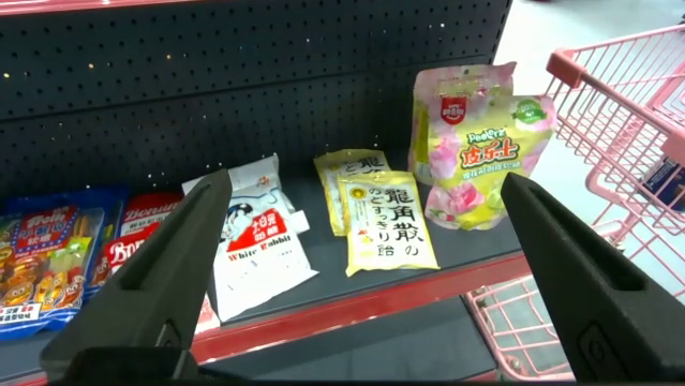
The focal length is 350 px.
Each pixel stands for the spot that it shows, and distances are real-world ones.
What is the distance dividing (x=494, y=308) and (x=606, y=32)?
277.5cm

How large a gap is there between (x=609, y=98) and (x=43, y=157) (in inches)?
31.09

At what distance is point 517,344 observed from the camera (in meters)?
0.813

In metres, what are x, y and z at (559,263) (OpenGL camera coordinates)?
(0.060, -0.020, -0.097)

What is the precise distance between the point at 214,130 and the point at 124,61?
0.496ft

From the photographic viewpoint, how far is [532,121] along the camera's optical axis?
1.530ft

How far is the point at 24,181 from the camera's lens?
1.769 ft

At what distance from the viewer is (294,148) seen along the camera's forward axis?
63.9 centimetres

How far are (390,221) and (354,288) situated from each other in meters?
0.117

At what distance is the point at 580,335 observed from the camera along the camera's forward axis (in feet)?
0.283

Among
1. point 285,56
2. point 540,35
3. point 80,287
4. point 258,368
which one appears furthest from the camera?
point 540,35

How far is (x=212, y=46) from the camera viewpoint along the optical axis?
19.44 inches

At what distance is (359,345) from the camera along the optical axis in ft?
2.644

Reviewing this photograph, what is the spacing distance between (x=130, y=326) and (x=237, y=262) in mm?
420

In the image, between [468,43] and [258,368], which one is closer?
[468,43]

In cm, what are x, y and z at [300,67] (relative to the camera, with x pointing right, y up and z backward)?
(-6.5, 19.4, -54.7)

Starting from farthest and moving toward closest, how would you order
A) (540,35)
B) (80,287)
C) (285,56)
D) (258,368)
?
(540,35), (258,368), (285,56), (80,287)

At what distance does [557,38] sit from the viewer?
2558mm

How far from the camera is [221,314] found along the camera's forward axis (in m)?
0.448

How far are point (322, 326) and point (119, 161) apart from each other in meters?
0.413

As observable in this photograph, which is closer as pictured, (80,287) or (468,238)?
(80,287)

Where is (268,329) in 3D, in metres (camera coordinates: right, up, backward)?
(-0.097, -0.180, -0.458)

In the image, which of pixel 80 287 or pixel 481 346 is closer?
pixel 80 287
